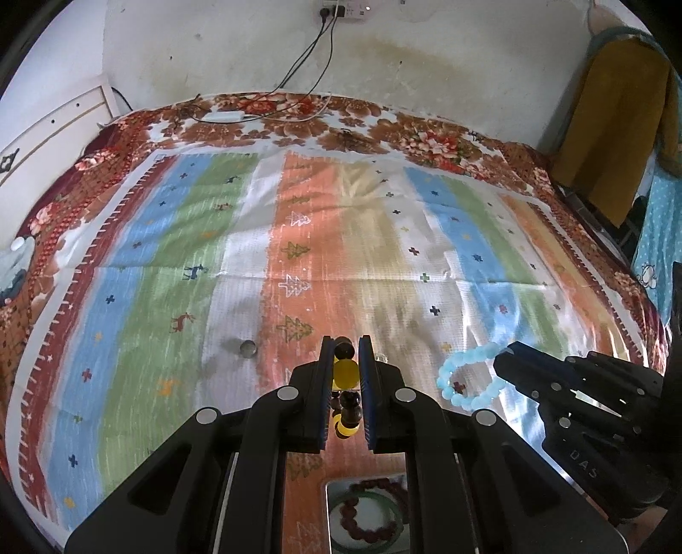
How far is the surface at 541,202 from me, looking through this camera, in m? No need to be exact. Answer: ~0.78 meters.
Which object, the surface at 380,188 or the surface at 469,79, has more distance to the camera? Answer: The surface at 469,79.
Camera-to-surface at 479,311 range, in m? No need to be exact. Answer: ~0.36 meters.
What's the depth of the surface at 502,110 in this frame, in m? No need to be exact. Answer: ~0.83 meters.
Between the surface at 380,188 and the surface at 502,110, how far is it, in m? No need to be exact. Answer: ~0.89 meters.
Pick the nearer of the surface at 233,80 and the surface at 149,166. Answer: The surface at 149,166.
